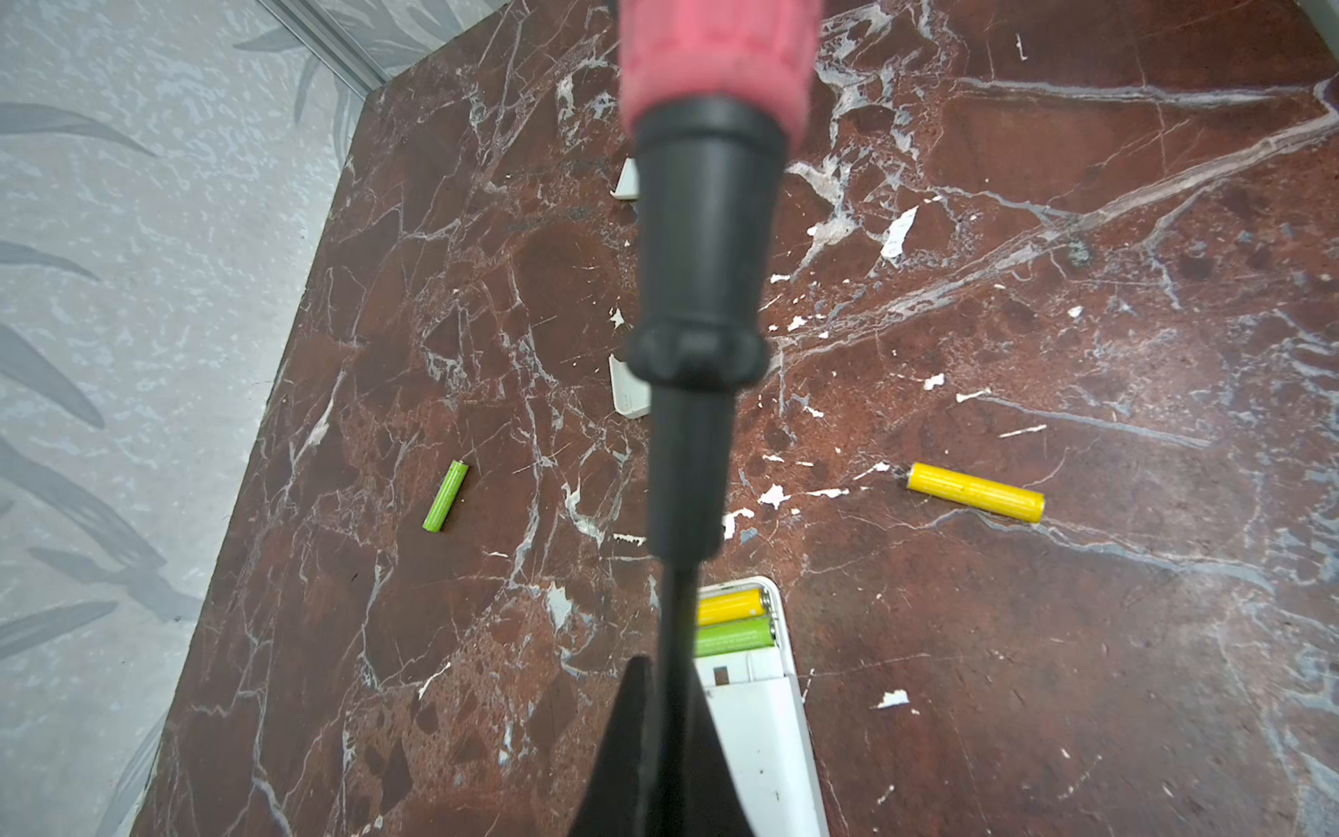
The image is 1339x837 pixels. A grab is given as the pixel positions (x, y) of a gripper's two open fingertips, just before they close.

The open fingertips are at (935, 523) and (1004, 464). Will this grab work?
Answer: No

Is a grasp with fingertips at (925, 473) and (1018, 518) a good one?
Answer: No

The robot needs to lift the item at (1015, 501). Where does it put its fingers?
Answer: [[960, 538], [979, 451]]

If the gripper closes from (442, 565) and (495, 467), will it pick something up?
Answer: No

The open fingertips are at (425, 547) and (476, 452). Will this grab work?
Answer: Yes

